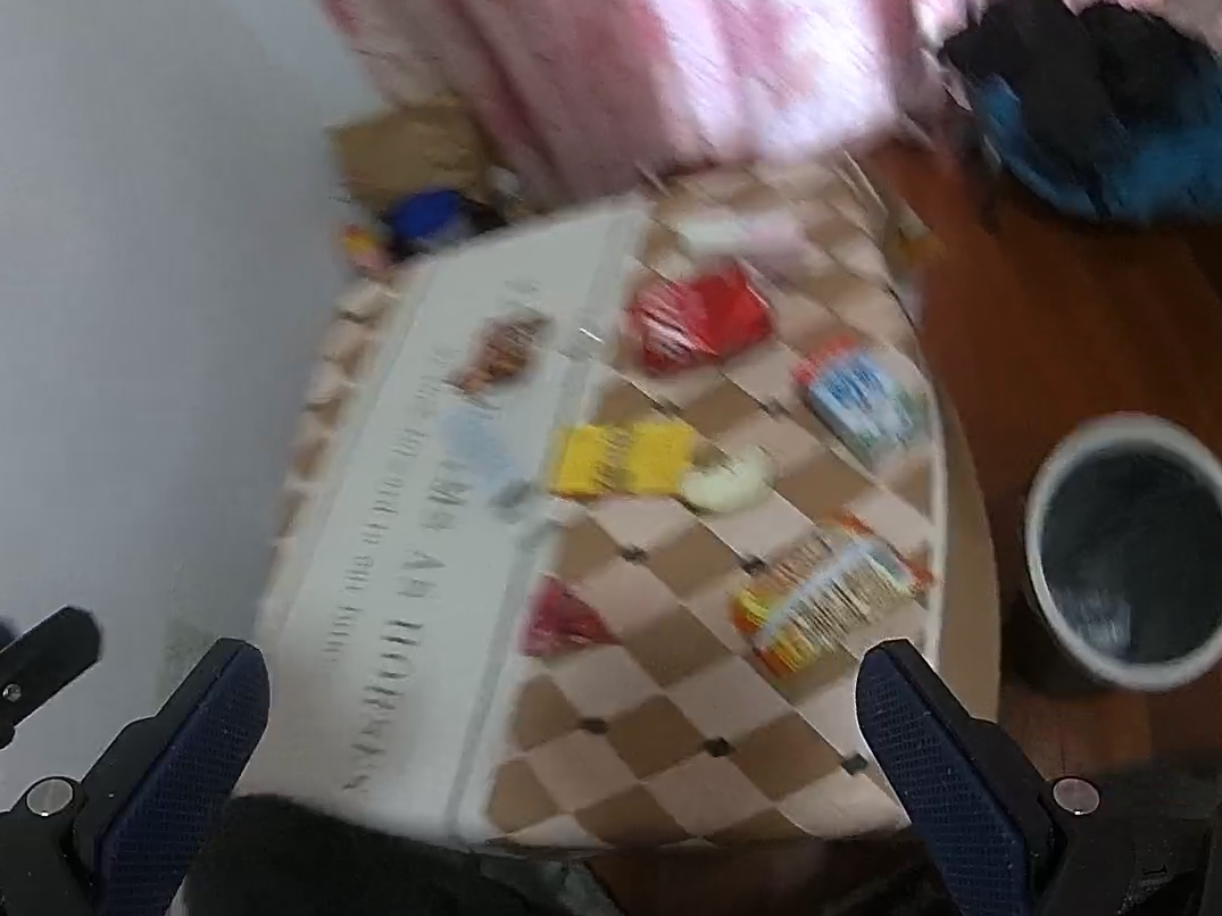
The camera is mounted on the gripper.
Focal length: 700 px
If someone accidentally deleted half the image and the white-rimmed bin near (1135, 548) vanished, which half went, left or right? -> right
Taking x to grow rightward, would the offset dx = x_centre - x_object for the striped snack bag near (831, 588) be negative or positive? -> negative
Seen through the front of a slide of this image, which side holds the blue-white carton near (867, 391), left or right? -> right
